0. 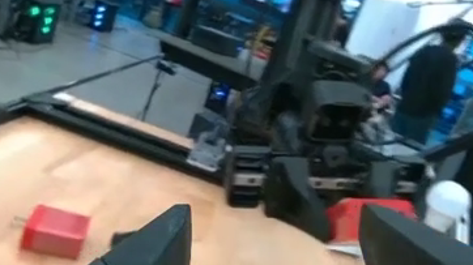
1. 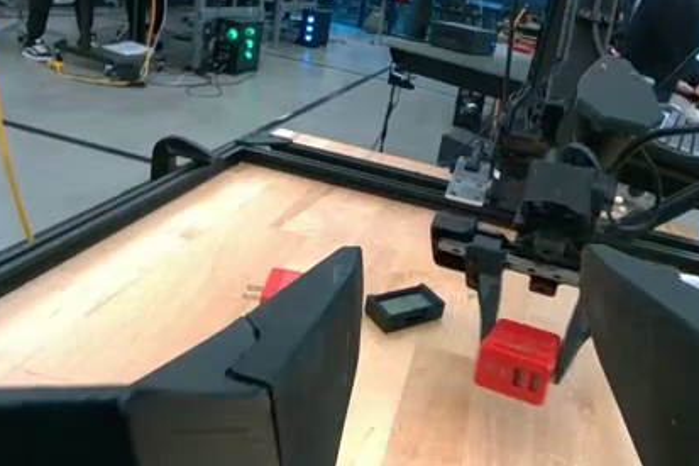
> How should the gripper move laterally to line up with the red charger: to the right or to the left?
Right
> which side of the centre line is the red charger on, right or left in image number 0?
Left
